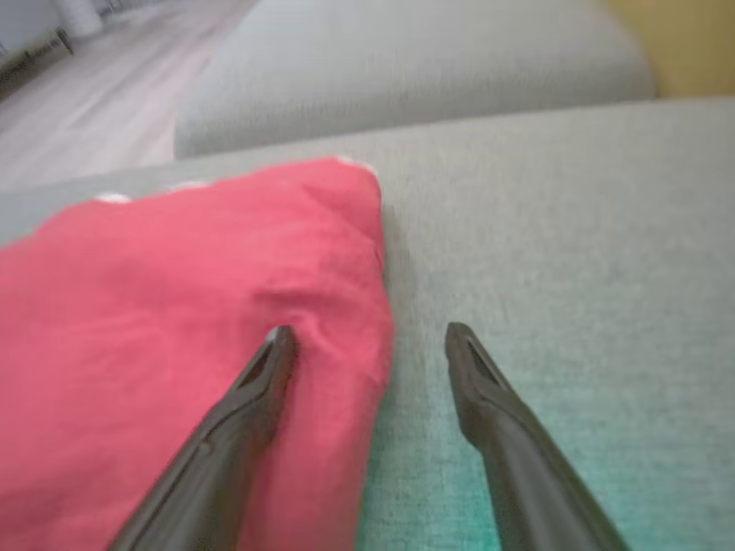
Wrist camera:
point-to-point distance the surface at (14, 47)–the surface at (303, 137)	259.1 cm
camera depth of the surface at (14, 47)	196.6 cm
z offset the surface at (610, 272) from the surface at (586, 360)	2.5 cm
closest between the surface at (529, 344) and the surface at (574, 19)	The surface at (529, 344)
